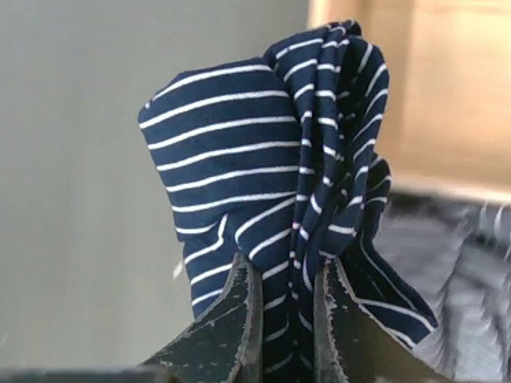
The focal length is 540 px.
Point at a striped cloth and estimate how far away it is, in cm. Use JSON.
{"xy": [261, 143], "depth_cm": 13.1}
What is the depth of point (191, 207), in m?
0.14
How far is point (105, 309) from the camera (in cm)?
33.7
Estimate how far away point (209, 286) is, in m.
0.14
